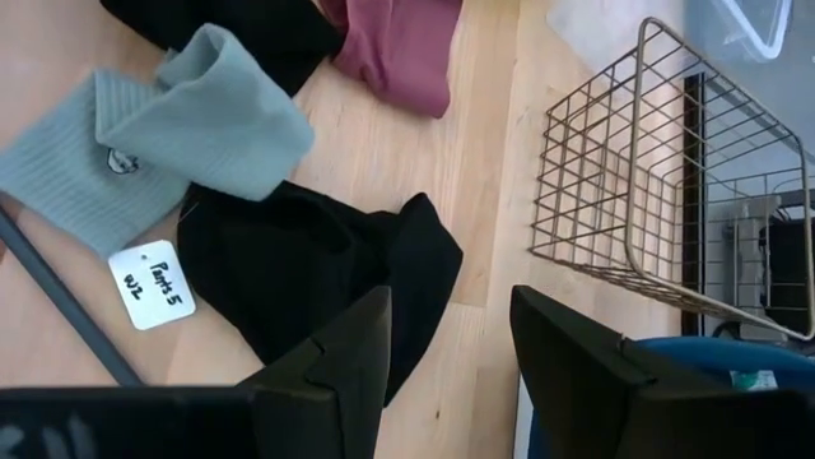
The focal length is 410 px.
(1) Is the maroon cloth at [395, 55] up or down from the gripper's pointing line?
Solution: up
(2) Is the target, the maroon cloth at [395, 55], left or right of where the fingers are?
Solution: left
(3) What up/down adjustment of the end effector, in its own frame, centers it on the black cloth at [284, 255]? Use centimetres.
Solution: 4.6 down
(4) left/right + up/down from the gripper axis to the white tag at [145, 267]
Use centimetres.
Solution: 17.0 left; 5.2 down
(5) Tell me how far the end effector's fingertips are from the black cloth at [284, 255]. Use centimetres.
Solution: 16.3
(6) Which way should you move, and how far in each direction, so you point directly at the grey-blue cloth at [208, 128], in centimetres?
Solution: 11.7 left; 3.0 up
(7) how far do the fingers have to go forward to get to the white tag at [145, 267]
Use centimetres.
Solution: 12.8
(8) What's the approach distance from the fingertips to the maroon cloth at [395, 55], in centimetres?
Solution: 26.8
